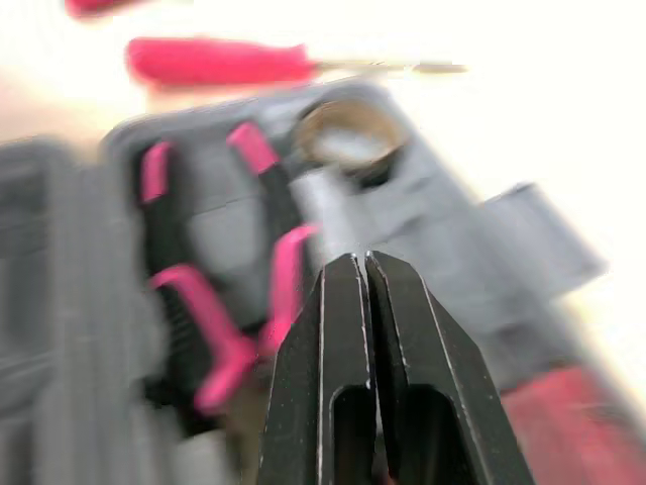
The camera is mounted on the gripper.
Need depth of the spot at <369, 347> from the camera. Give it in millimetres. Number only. 61
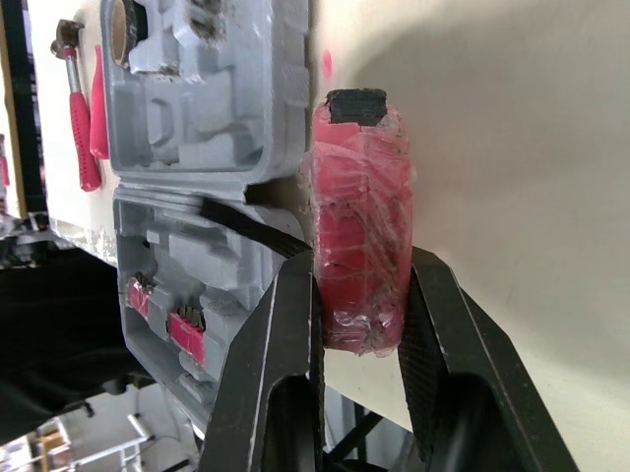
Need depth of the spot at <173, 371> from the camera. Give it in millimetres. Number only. 237
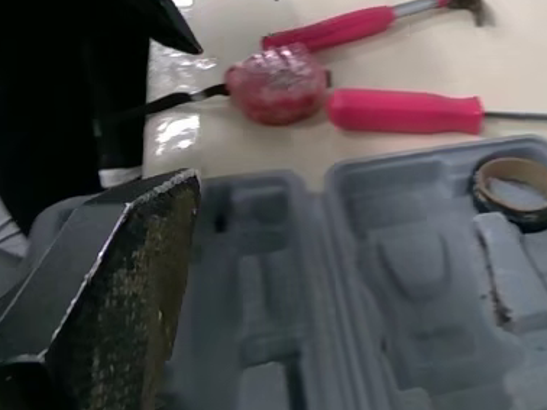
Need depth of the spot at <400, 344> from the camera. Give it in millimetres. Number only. 206
